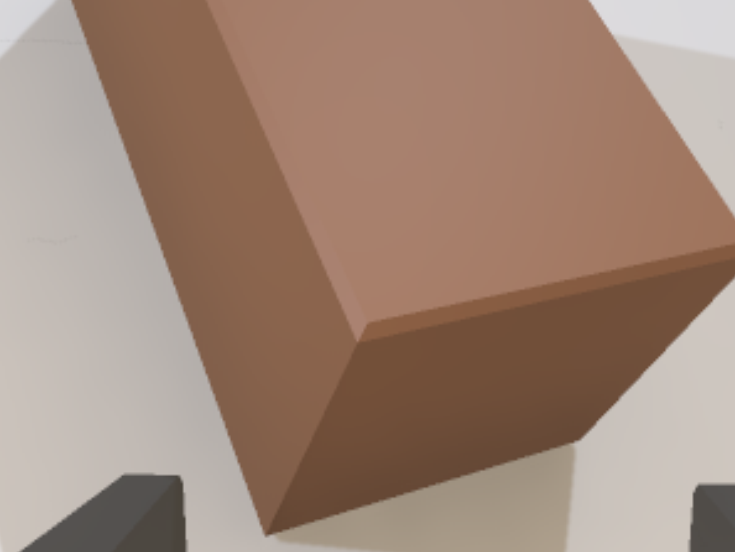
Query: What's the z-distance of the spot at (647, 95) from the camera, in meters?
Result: 0.131 m
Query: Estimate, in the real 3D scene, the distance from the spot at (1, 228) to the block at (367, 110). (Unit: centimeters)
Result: 7.1 cm
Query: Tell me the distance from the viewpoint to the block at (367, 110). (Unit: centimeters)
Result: 11.6 cm
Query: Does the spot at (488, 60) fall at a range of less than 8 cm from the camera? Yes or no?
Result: No
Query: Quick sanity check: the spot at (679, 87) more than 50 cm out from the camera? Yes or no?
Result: No
